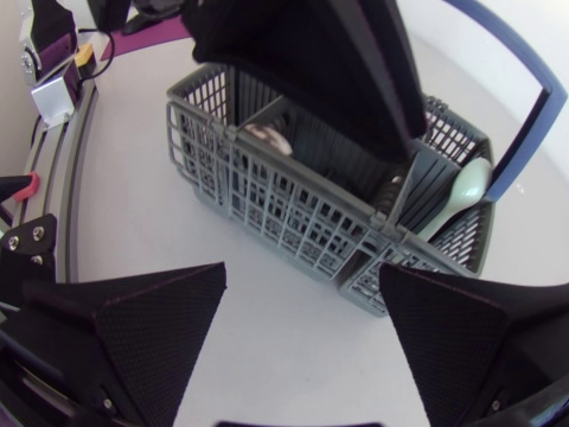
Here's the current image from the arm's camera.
Tell me the distance from the viewpoint to the spot at [98, 240].
(A) 115 millimetres
(B) 225 millimetres
B
The spot at [481, 122]: how much farther than the spot at [336, 355]?
(A) 101 millimetres
(B) 222 millimetres
B
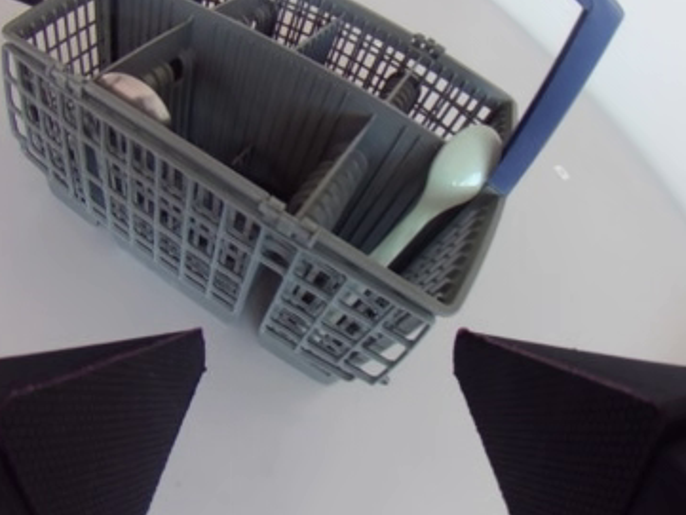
Tell me the distance from the viewpoint to the spot at [582, 111].
(A) 531 millimetres
(B) 1115 millimetres
(C) 252 millimetres
A
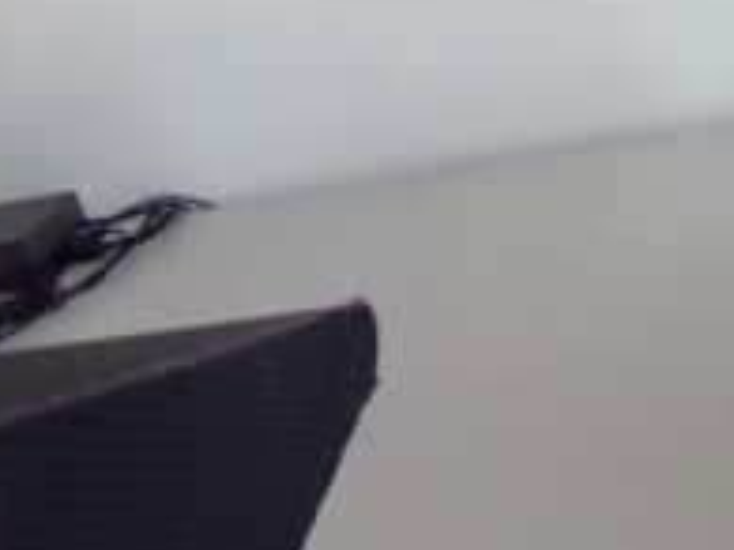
Tell me the distance from the viewpoint to the spot at [600, 521].
(A) 1016 millimetres
(B) 620 millimetres
(C) 1662 millimetres
(D) 379 millimetres
D
